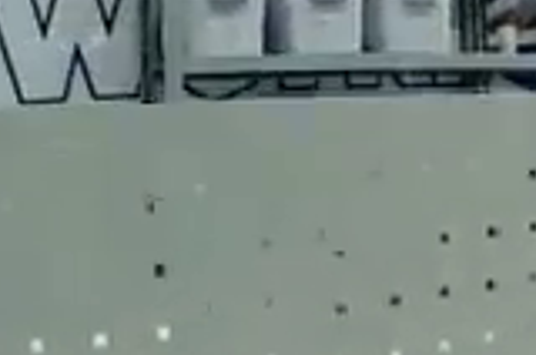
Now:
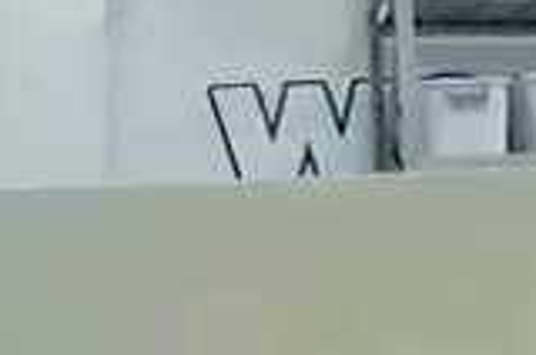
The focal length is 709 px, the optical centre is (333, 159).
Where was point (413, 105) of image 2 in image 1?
[176, 8]
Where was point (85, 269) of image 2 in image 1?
out of view
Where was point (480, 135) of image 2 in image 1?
[238, 38]
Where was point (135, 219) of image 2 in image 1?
out of view
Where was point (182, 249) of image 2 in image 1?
out of view
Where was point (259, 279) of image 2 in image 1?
out of view
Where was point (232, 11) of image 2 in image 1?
out of view
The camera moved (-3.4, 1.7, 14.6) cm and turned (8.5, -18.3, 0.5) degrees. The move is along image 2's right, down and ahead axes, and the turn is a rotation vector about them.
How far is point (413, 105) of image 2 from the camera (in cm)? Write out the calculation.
In image 1: (176, 8)
Lens distortion: too large to triangulate
Depth: about 196.0 cm
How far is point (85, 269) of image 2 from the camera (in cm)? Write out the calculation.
In image 1: out of view, so can't triangulate
Depth: about 12.6 cm
